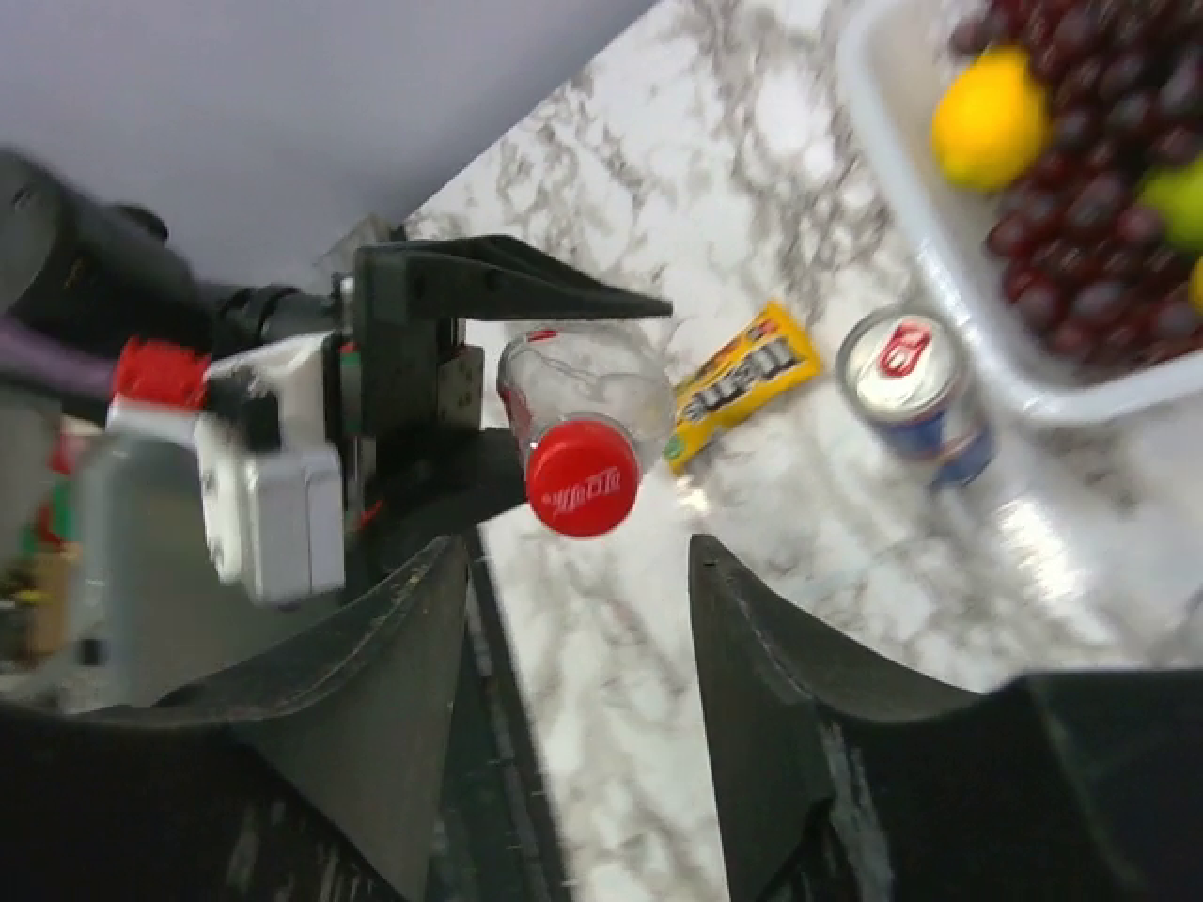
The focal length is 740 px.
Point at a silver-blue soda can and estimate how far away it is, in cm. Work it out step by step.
Pixel: (905, 371)
Endpoints: (879, 437), (966, 351)
Size in the image = sqrt((966 - 879)**2 + (437 - 351)**2) = 122 px
Real size ~ 5.1 cm
Distance from the camera = focal length * real size / size in the image = 740 * 5.1 / 122 = 30.9 cm
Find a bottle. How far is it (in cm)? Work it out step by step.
Pixel: (587, 393)
Endpoints: (519, 445), (673, 403)
Size in the image = sqrt((673 - 519)**2 + (445 - 403)**2) = 160 px
Real size ~ 5.3 cm
Distance from the camera = focal length * real size / size in the image = 740 * 5.3 / 160 = 24.5 cm
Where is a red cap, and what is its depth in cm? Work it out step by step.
Pixel: (583, 468)
Endpoints: (583, 419), (583, 536)
Size in the image = 536 - 419 = 117 px
Real size ~ 3.1 cm
Distance from the camera = focal length * real size / size in the image = 740 * 3.1 / 117 = 19.6 cm
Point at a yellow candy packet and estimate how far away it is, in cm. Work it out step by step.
Pixel: (771, 357)
Endpoints: (709, 359), (749, 416)
Size in the image = sqrt((749 - 709)**2 + (416 - 359)**2) = 70 px
Real size ~ 4.8 cm
Distance from the camera = focal length * real size / size in the image = 740 * 4.8 / 70 = 50.7 cm
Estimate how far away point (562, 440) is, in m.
0.190
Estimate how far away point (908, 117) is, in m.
0.413
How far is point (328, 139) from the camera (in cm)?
69.4
